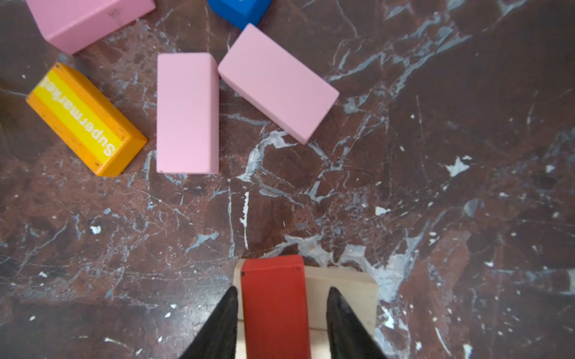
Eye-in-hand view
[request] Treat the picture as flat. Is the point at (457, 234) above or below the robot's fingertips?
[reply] The point at (457, 234) appears above the robot's fingertips in the picture.
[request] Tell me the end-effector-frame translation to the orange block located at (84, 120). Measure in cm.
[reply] You'd move 10.5cm to the left, 6.6cm up and 5.2cm forward.
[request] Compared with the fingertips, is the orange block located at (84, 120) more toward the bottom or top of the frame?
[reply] The orange block located at (84, 120) is closer to the top edge than the fingertips.
